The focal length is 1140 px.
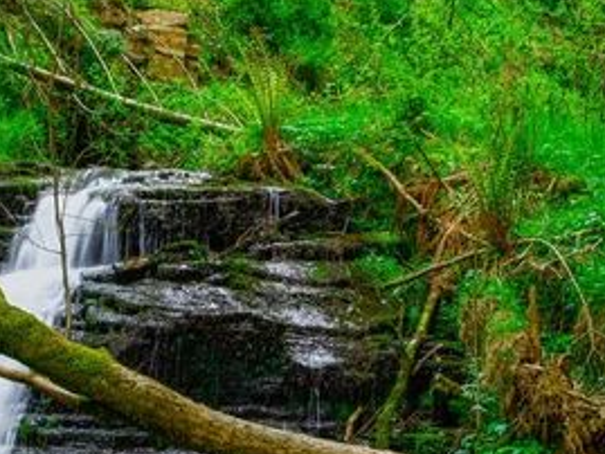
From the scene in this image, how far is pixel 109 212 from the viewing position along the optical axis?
9.59m

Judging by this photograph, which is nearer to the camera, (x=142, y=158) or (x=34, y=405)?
(x=34, y=405)

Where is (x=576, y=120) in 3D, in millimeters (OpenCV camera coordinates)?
(2651, -1028, 11097)

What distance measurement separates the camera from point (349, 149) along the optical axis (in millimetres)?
9938

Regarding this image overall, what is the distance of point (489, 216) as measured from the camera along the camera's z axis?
7606mm

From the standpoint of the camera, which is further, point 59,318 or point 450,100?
point 450,100

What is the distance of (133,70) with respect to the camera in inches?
524

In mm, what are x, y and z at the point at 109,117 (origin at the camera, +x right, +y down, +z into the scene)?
(-2147, -1206, 12781)

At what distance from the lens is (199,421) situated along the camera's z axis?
5.80 metres

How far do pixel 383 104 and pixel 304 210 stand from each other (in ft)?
6.83

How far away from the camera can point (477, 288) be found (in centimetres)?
737

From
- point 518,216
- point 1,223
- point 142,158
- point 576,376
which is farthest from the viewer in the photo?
point 142,158

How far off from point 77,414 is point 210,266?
165cm

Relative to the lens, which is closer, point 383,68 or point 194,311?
point 194,311

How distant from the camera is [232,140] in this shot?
11.1 metres

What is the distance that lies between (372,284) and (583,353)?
81.8 inches

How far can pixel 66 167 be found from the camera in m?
11.6

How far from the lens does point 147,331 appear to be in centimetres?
773

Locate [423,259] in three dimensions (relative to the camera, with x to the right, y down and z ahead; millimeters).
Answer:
(939, 254, 8830)

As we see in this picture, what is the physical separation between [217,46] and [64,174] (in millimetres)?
4946

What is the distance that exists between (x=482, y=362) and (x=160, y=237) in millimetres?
3565

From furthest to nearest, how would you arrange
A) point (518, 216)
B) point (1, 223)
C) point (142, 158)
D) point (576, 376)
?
point (142, 158)
point (1, 223)
point (518, 216)
point (576, 376)

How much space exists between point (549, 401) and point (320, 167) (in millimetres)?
4625
